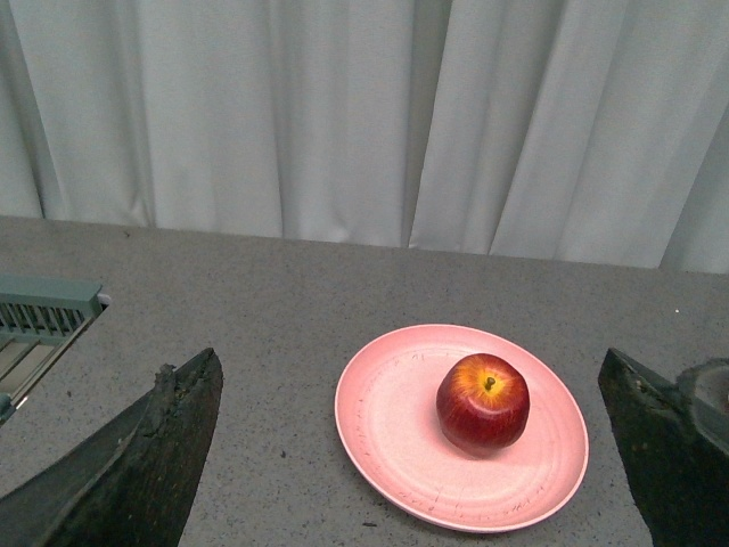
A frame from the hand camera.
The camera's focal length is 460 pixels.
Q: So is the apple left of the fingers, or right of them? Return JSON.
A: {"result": "right"}
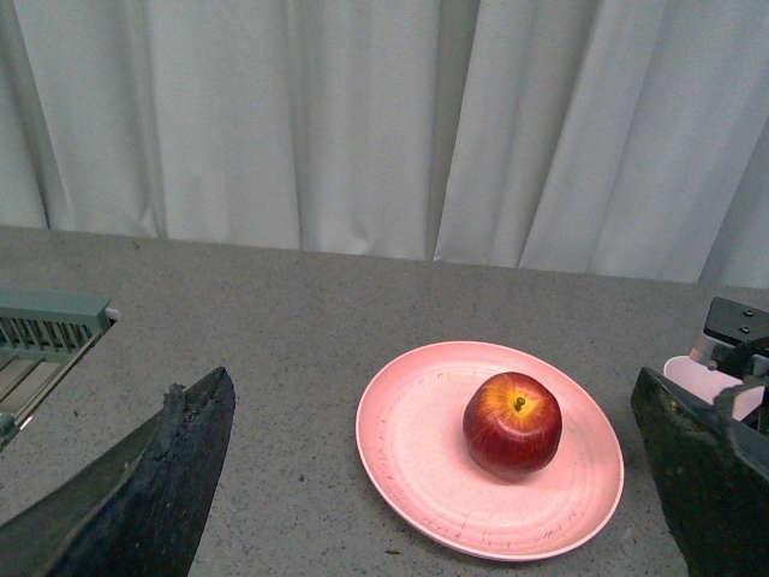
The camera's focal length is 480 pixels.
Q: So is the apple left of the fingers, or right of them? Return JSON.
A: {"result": "right"}
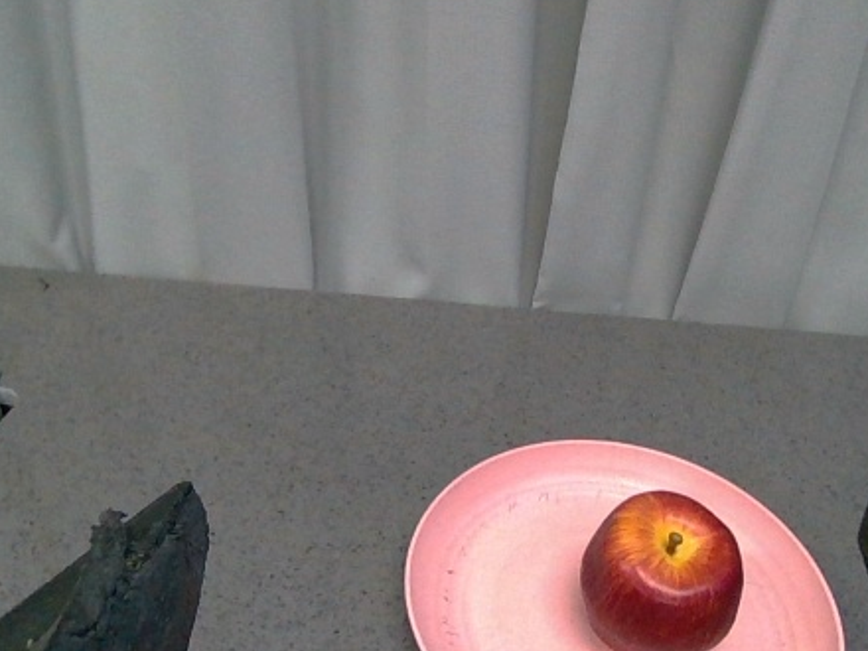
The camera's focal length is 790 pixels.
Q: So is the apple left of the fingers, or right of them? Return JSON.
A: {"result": "right"}
